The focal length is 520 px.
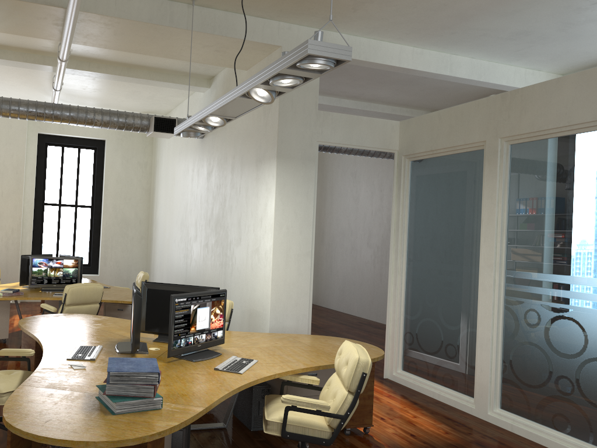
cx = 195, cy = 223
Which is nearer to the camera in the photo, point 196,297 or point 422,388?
point 196,297

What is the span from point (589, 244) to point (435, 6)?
9.72ft

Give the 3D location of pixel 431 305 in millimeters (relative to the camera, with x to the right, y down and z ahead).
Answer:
(2869, 994, 6273)

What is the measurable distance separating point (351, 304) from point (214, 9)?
8.61 meters

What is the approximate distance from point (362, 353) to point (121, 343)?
2.16 m

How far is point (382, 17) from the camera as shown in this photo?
239 inches

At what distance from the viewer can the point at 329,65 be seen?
3137 mm

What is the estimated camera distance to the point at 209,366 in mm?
4133

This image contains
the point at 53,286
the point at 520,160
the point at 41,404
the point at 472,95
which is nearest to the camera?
the point at 41,404

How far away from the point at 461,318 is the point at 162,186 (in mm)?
7283

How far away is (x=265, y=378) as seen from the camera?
3.92 metres

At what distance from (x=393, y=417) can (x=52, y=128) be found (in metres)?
9.71

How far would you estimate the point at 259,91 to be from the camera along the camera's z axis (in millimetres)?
3922

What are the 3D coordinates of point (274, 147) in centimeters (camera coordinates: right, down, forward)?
(98, -95, 640)

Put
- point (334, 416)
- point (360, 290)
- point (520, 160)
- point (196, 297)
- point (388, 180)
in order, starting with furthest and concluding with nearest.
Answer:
point (360, 290), point (388, 180), point (520, 160), point (196, 297), point (334, 416)

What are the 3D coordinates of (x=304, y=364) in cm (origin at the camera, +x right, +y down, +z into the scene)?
(92, 118, 436)

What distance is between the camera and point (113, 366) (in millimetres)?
3158

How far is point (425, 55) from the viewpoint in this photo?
7006 millimetres

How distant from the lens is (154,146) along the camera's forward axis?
503 inches

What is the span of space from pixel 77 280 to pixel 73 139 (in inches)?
200

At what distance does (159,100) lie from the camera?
10.5 meters

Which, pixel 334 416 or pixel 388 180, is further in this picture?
pixel 388 180

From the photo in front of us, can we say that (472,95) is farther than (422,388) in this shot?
Yes
